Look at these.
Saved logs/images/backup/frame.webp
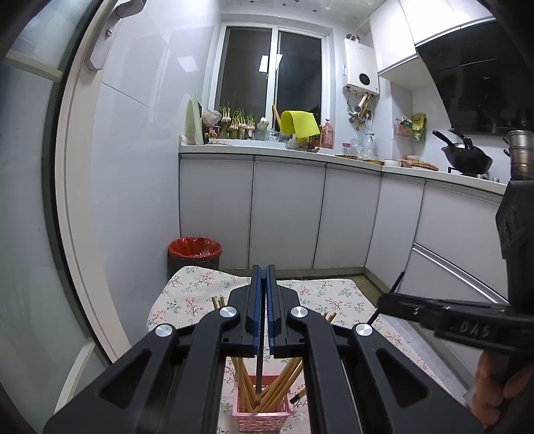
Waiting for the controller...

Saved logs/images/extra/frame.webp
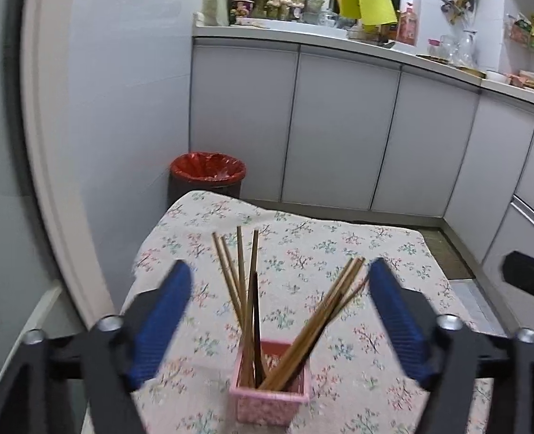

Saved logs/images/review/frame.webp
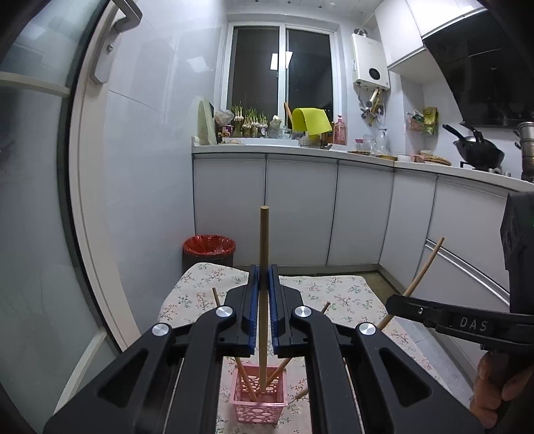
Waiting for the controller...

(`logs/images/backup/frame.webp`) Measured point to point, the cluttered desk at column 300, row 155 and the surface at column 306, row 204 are 27.4 centimetres apart.
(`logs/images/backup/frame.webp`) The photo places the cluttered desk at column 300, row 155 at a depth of 105.1 centimetres.
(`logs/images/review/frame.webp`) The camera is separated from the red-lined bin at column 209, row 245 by 106.4 centimetres.
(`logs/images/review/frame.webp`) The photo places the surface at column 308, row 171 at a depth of 108.4 centimetres.
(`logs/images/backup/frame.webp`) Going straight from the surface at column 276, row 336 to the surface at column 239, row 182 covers 104.1 centimetres.
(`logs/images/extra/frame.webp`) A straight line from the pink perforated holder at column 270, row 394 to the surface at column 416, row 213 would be 124.7 centimetres long.
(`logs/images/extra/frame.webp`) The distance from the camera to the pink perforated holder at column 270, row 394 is 24.8 centimetres.
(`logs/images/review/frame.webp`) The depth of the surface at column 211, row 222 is 115.2 centimetres.
